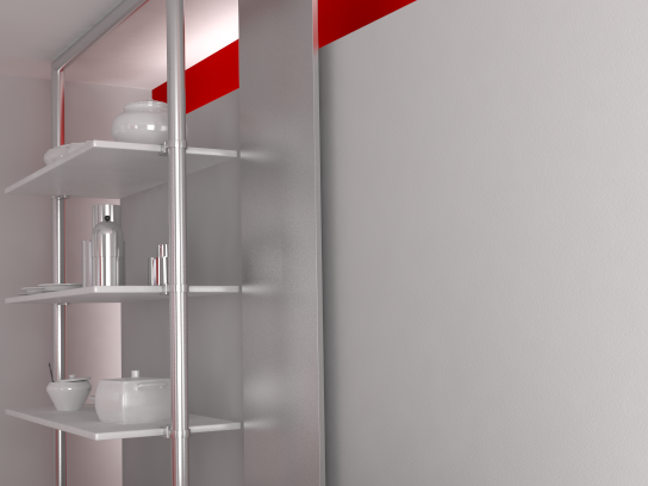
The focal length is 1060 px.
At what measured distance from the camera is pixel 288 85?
360 cm

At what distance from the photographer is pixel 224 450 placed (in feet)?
13.9

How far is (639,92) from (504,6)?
0.56 metres

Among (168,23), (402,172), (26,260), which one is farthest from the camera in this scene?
(26,260)

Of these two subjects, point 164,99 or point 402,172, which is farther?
point 164,99

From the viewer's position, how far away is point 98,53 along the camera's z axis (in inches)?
206

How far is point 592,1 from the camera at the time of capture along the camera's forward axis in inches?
92.9

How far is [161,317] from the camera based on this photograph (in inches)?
193

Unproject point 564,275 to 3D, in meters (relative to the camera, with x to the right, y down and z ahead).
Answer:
(0.56, 0.08, 2.42)

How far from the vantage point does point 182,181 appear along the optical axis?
381 centimetres

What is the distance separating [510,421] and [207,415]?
80.4 inches

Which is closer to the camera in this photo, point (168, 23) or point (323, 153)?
point (323, 153)

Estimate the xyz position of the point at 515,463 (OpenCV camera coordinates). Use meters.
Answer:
(0.47, 0.55, 2.57)

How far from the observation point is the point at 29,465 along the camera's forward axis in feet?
18.3

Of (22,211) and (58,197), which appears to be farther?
(22,211)

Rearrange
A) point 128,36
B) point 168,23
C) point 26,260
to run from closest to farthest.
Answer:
point 168,23, point 128,36, point 26,260

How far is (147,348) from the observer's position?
16.7 feet

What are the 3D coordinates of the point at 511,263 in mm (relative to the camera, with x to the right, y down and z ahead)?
(467, 52, 2603)

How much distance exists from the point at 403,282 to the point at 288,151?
0.76m

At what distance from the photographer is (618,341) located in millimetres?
2254

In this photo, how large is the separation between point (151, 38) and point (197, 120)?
0.64 metres

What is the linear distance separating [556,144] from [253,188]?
5.27ft

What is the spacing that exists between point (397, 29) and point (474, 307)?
35.5 inches
